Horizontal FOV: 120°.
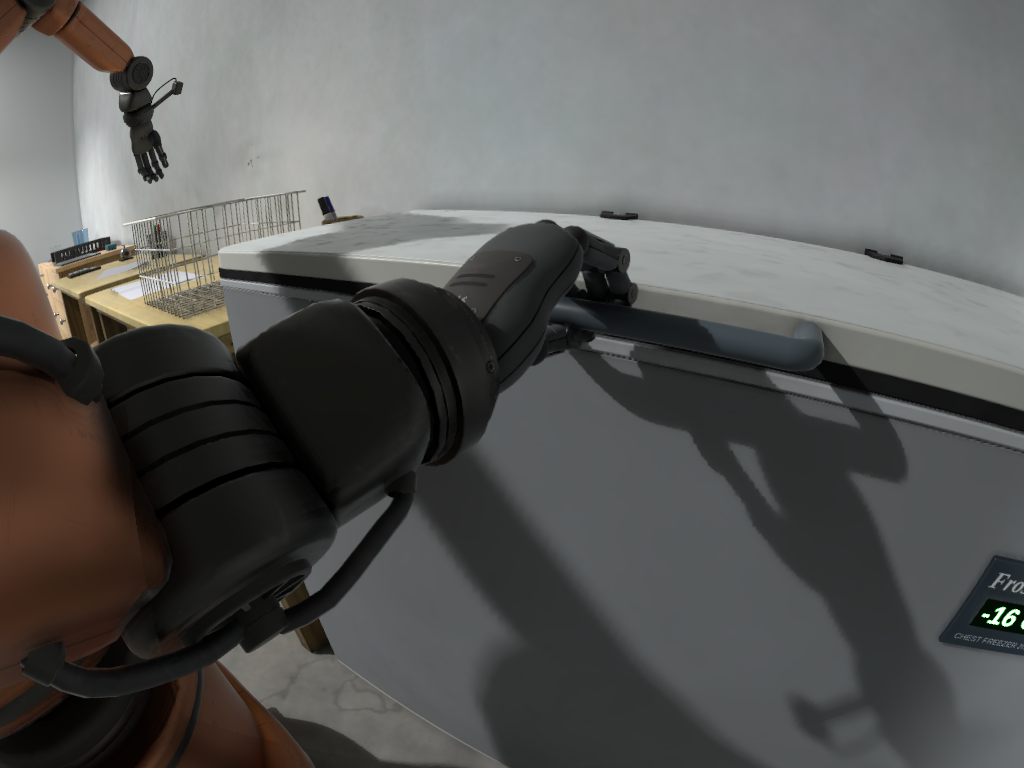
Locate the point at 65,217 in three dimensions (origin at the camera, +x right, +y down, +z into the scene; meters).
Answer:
(-3.233, -1.206, 2.352)

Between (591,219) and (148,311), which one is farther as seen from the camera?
(148,311)

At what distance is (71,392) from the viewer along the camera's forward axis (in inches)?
2.37

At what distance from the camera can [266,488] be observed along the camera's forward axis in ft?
0.316

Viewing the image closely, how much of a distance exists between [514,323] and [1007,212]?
70.8 cm

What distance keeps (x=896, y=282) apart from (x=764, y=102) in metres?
0.330

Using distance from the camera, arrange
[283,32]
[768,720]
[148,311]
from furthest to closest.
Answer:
[283,32] > [148,311] > [768,720]

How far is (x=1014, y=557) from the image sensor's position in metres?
0.185

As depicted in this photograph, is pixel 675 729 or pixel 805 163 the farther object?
pixel 805 163

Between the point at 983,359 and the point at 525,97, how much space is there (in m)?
0.714

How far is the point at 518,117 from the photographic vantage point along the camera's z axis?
70.7cm

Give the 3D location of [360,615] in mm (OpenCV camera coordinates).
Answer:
(-236, 361, 682)

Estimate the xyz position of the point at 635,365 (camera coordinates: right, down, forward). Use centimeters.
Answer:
(7.7, -1.1, 29.8)

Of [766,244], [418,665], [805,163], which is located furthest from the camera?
[418,665]

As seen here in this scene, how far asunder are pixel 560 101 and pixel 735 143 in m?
0.272

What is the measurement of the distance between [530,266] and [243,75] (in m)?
1.370

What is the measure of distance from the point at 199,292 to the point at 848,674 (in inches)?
45.21

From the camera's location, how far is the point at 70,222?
240.0 cm

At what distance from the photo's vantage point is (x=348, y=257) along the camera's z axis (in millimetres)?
398

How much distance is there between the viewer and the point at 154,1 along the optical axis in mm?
1164

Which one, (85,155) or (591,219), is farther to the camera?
(85,155)

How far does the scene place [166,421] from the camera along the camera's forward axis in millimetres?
88

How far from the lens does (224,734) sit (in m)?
0.400
